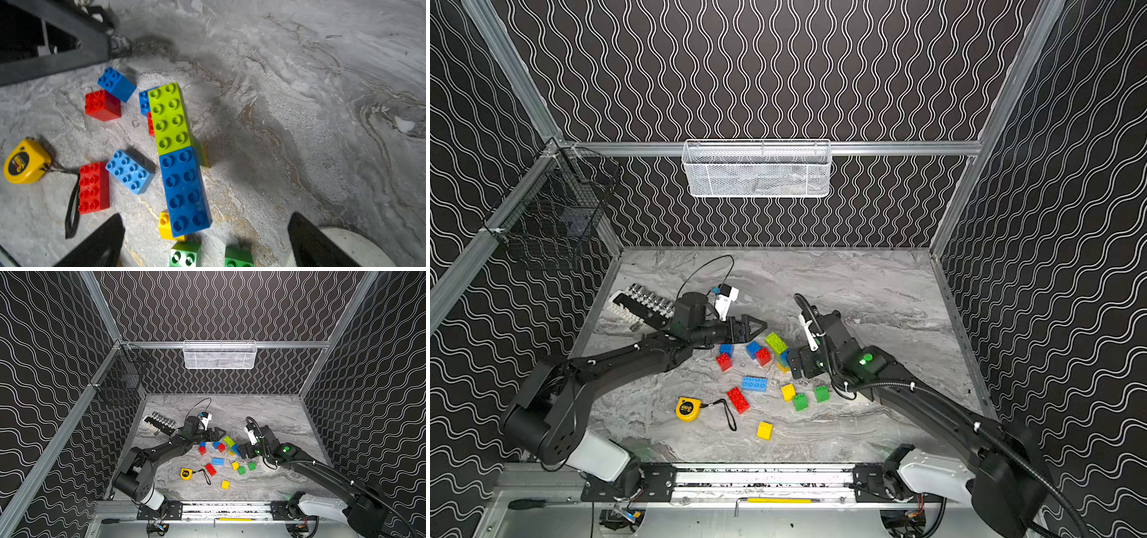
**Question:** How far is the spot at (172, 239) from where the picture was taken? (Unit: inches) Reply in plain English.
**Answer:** Around 8.4 inches.

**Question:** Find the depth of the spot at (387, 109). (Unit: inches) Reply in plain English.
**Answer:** 9.0 inches or so.

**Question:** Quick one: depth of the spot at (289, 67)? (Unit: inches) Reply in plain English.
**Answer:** I'd estimate 10.2 inches.

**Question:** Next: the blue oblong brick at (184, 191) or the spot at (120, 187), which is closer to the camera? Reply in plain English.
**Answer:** The blue oblong brick at (184, 191) is closest.

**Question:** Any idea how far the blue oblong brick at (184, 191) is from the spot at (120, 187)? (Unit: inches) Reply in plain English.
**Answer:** Close to 6.3 inches.

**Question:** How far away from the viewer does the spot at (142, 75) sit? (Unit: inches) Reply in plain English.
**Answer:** Roughly 11.3 inches from the viewpoint.

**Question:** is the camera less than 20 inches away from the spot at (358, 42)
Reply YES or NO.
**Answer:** YES.

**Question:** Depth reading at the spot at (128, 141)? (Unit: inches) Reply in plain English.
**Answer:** Around 10.4 inches.

